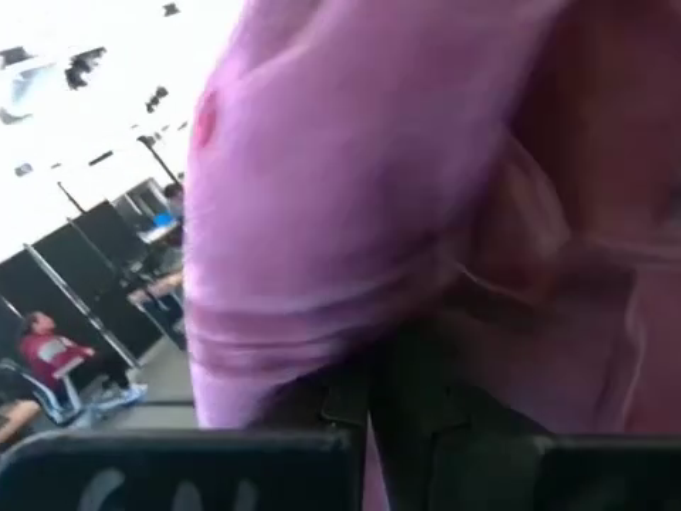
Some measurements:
Okay, the spot at (369, 26) versus the spot at (566, 368): which one's closer to the camera?
spot at (369, 26)
Kindly provide the distance between the spot at (566, 368) and the spot at (338, 327). (Unit: centimetres)
5.5
What is the depth value of the spot at (292, 95)? (Unit: centimetres)
7.2
Looking at this photo, what's the depth of the spot at (375, 189)? (Unit: centimetres)
7.6
Estimate the distance that separates the spot at (369, 26) and the spot at (292, 95). (Unit: centimetres)
1.6
Can you tell how far the spot at (373, 251) is from the camera? (Unit: centimetres)
7.9
The spot at (271, 205): more than 4.5 cm from the lens or not? Yes or no?
Yes
Give the depth of the spot at (338, 327) relative to the camera. (Unit: centimetres)
8.0
